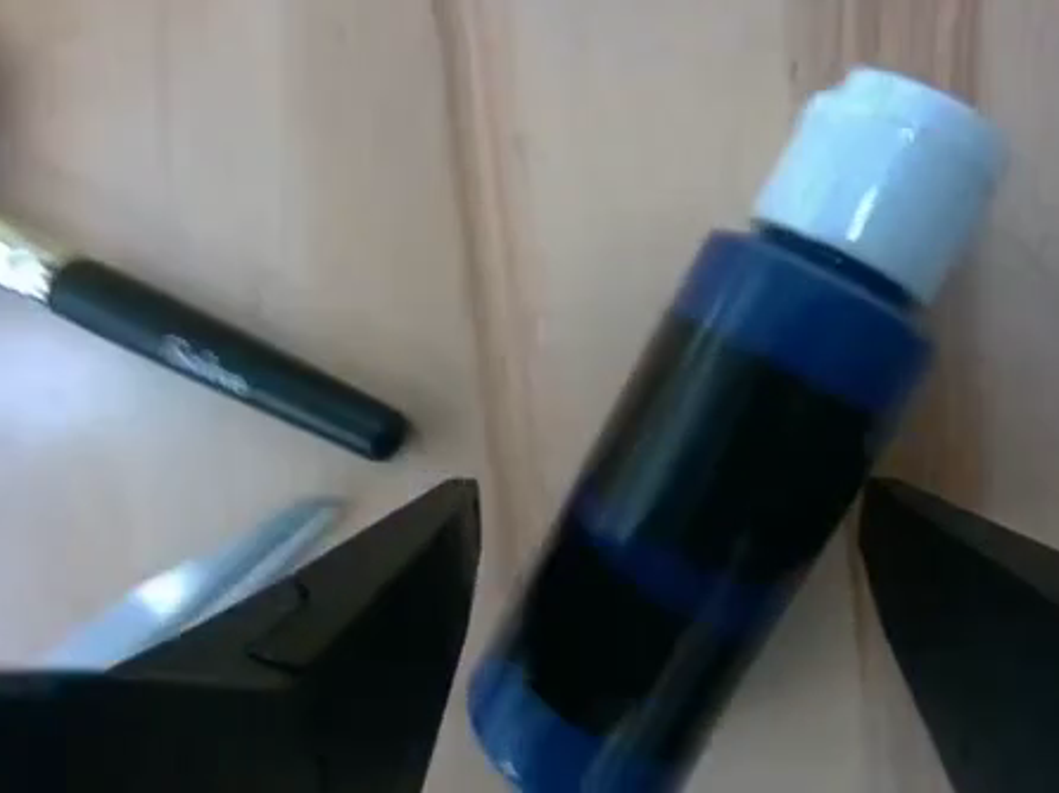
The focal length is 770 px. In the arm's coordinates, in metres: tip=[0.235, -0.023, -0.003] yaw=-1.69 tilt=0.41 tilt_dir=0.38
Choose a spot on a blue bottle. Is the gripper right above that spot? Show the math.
Blue bottle: pixel (780, 366)
Spot straight below the gripper: (676, 507)
Error right in the picture ≈ 0.014 m
Error up in the picture ≈ 0.020 m
Picture right, in the arm's axes = (cos(yaw), sin(yaw)) = (cos(-1.69), sin(-1.69)) = (-0.119, -0.993)
Picture up, in the arm's axes = (-sin(yaw), cos(yaw)) = (0.993, -0.119)
Move = error right × picture right + error up × picture up = 0.014 × (-0.119, -0.993) + 0.020 × (0.993, -0.119) = (0.018, -0.016) m
Target = tip + move = (0.235, -0.023) + (0.018, -0.016) = (0.253, -0.039) m
Length of the move = √(0.018² + (-0.016)²) = 0.024 m
Lined up (within 0.02 m)? 0.024 ≥ 0.02, so no
